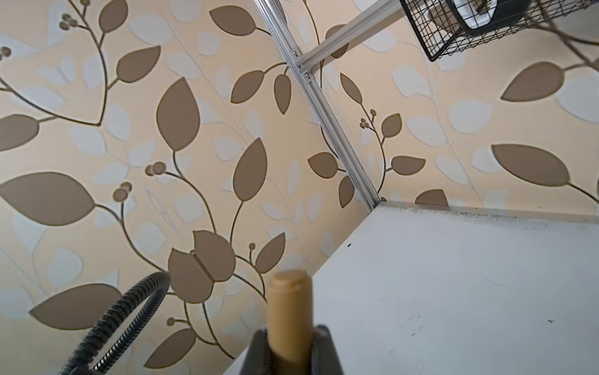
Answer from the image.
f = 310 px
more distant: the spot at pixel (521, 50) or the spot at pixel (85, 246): The spot at pixel (85, 246)
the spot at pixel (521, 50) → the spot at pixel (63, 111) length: 80 cm
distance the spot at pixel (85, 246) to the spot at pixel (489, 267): 74 cm
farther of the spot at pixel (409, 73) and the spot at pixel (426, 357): The spot at pixel (409, 73)
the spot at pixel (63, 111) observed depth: 59 cm
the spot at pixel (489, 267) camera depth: 52 cm
